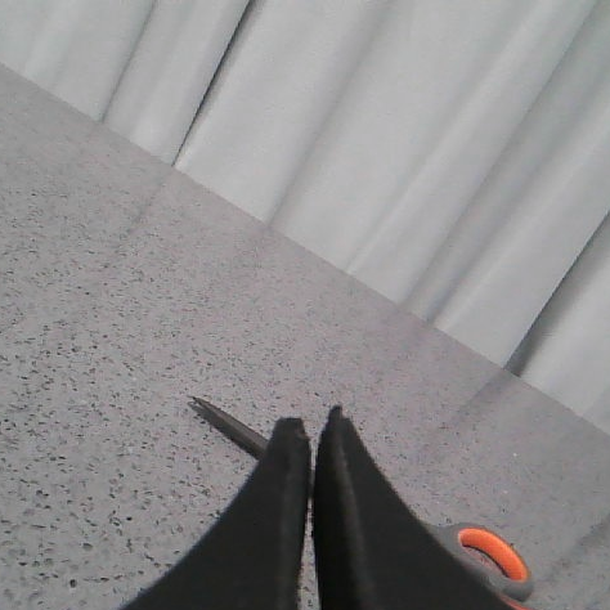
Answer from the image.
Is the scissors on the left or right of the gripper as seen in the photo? right
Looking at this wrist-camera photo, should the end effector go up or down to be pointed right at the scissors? down
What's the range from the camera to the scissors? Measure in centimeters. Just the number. 32.8
